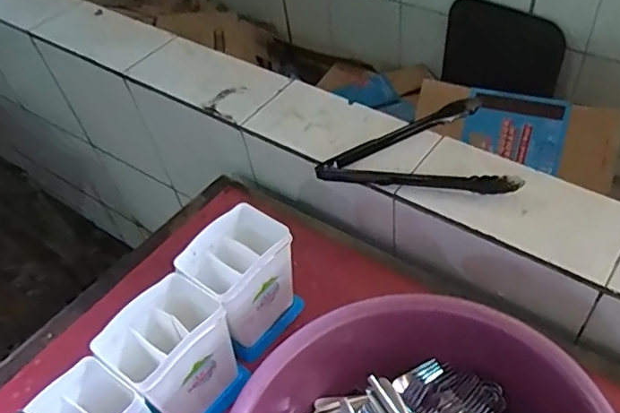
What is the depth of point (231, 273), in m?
0.66
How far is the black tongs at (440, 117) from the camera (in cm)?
81.1
